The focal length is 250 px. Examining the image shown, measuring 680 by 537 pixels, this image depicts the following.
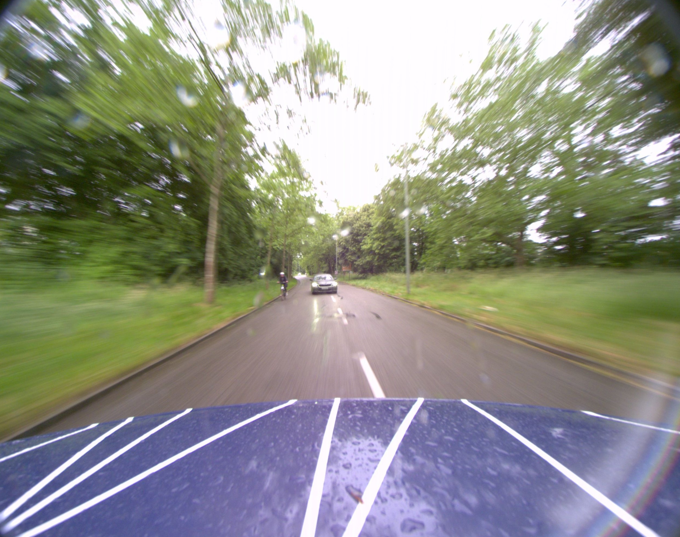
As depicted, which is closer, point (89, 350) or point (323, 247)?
point (89, 350)

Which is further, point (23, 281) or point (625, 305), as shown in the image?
point (23, 281)

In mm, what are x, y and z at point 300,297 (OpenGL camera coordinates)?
(-2842, -2045, -17485)

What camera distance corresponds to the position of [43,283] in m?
7.59

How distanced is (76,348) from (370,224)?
3493cm

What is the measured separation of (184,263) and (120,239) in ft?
10.0

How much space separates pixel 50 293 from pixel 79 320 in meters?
2.66

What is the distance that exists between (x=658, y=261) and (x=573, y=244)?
6.65 metres

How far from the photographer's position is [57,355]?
4303 mm

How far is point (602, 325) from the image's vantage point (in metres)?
6.18

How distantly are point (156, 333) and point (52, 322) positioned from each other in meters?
2.44

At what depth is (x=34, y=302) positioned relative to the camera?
6.03 meters

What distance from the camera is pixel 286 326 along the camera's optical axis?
7.88 meters

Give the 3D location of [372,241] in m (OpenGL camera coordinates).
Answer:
(4.43, 3.62, -33.49)

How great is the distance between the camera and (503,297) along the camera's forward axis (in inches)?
415

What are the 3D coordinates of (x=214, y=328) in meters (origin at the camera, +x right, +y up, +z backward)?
(-3.75, -1.79, -7.31)

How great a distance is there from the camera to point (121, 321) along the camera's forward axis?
7.24m

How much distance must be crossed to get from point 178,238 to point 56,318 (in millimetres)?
7795

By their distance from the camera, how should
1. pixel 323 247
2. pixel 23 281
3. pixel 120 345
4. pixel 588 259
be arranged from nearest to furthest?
pixel 120 345 → pixel 23 281 → pixel 588 259 → pixel 323 247

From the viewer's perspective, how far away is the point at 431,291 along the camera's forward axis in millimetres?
15236

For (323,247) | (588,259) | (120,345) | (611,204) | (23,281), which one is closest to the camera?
(120,345)

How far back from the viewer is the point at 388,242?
101ft
